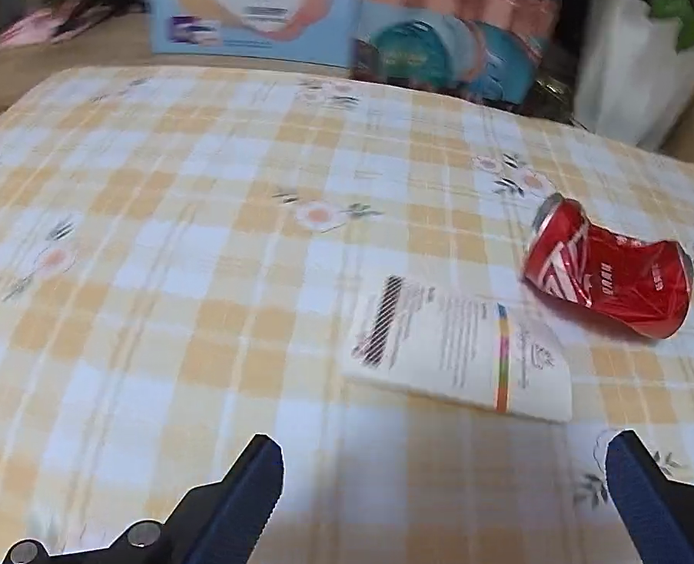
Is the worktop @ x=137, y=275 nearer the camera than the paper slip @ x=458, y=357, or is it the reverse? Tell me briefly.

The paper slip, it seems.

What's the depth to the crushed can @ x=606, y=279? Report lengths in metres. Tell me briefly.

Somewhere near 0.232 metres.

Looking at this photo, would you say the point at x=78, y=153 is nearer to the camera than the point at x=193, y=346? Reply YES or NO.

NO

